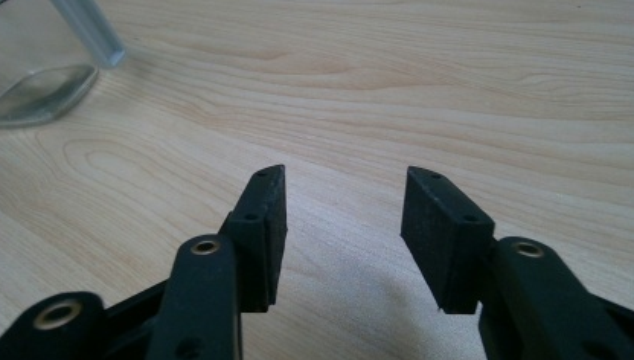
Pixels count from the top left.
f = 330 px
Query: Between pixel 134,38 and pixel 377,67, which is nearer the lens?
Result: pixel 377,67
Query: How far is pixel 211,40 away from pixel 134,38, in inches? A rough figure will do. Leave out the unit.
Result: 3
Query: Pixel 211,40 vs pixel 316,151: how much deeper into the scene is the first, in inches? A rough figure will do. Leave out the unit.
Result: 3
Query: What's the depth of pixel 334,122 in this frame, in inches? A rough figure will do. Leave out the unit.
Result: 7
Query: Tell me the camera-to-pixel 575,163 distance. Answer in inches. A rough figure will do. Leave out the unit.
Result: 6
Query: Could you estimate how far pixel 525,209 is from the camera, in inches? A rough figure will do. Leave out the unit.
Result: 6
